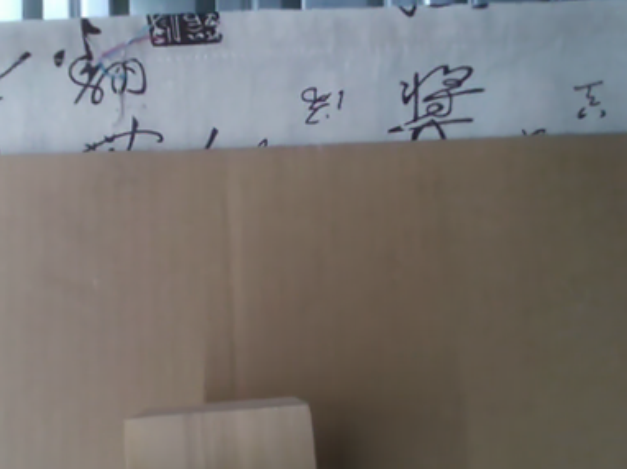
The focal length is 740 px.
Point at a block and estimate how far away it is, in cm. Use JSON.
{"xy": [219, 445], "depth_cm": 19.0}
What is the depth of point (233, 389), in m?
0.314
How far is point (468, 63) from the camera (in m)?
0.334
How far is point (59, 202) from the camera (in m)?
0.325
